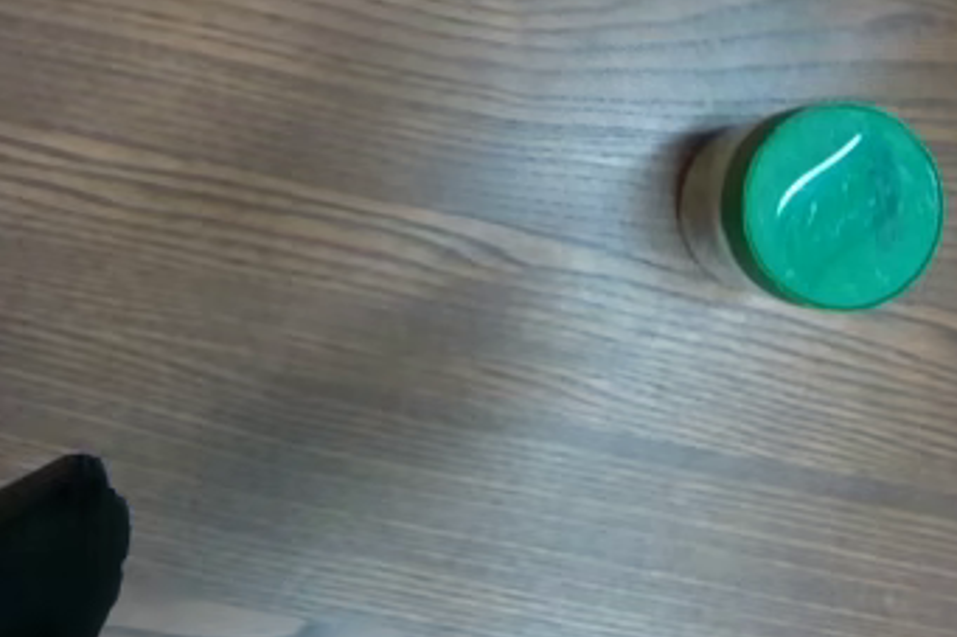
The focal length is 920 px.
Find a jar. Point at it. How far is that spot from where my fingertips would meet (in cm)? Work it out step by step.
Where the fingertips would meet: at (554, 510), depth ≈ 9.5 cm
Jar: at (815, 183), depth ≈ 28.0 cm
Ahead = object depth − fingertip depth = 28.0 − 9.5 = 18.5 cm
Right of the fingertips ≈ 7.8 cm
Down from the fingertips ≈ -3.5 cm
Distance = √(ahead² + right² + down²) = √(18.5² + 7.8² + (-3.5)²) = 20.4 cm
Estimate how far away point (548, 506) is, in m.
0.354
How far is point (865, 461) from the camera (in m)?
0.367
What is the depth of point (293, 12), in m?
0.348
